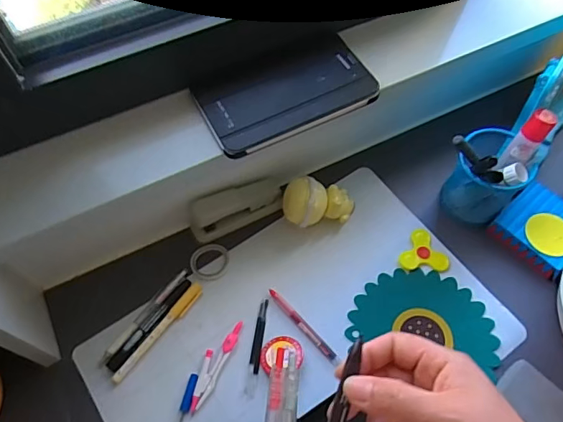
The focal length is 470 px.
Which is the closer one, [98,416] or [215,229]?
[98,416]

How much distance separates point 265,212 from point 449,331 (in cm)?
27.0

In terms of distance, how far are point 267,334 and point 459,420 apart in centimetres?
31.7

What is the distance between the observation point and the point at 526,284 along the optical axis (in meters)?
0.593

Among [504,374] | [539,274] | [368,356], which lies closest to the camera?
[368,356]

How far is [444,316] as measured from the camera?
56.5cm

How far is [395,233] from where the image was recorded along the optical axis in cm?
61.5

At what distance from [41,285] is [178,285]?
170 millimetres

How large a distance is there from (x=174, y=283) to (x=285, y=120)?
0.792 ft

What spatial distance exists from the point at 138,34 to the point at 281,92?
0.542ft

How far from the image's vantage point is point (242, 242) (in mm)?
611

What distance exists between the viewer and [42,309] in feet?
1.849

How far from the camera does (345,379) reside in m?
0.299

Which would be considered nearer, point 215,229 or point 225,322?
point 225,322

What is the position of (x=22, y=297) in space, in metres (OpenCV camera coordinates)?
(-0.293, 0.098, 0.534)

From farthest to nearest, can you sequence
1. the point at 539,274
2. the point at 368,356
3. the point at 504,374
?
the point at 539,274 > the point at 504,374 > the point at 368,356

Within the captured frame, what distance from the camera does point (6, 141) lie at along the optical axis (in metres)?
0.500

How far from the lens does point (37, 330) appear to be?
0.529 metres

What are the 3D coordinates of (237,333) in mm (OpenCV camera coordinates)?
(-52, 143, 552)

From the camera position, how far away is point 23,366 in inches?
20.99

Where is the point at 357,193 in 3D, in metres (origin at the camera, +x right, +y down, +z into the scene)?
(0.103, -0.024, 0.640)

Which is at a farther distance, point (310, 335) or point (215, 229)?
point (215, 229)

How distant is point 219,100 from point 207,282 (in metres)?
0.219
